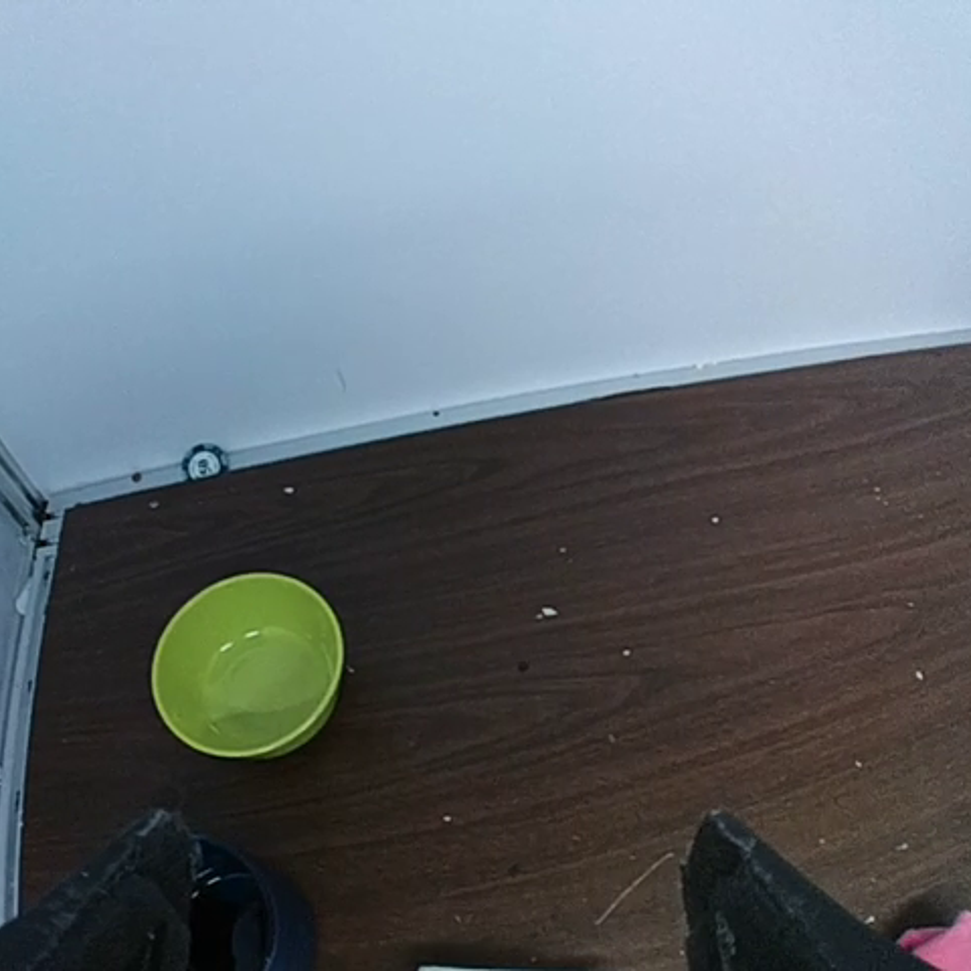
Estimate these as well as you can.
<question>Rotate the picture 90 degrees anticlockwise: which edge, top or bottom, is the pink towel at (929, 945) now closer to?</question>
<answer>Top.</answer>
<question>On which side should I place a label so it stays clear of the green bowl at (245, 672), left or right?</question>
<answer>Right.</answer>
